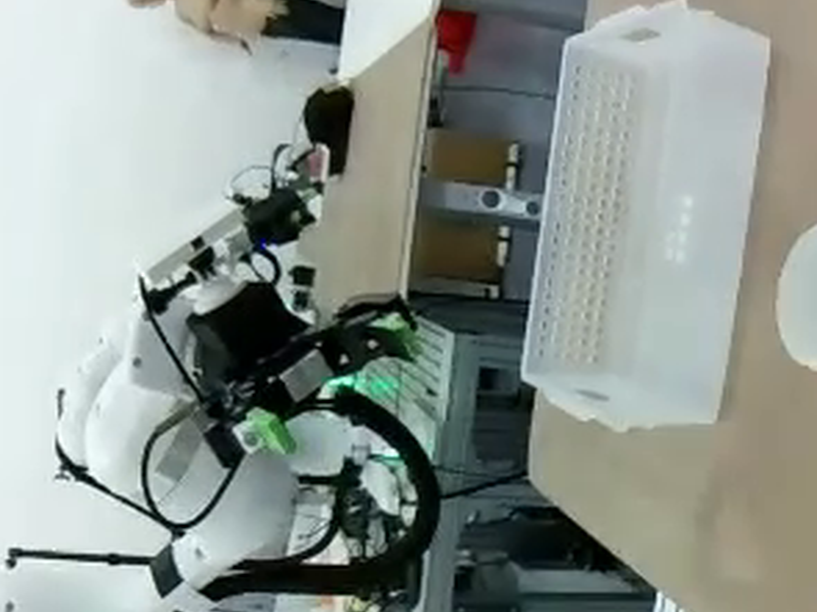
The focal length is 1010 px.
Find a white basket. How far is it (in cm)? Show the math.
Position in the image: (657, 344)
Edges: (616, 428), (674, 2)
Size in pixels = sqrt((674 - 616)^2 + (428 - 2)^2) = 430 px
Actual size: about 28.6 cm
Distance from the camera = focal length * actual size / size in pixels = 1010 * 28.6 / 430 = 67.2 cm
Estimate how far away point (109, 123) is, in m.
3.929
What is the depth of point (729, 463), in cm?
65.7
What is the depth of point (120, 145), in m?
3.964
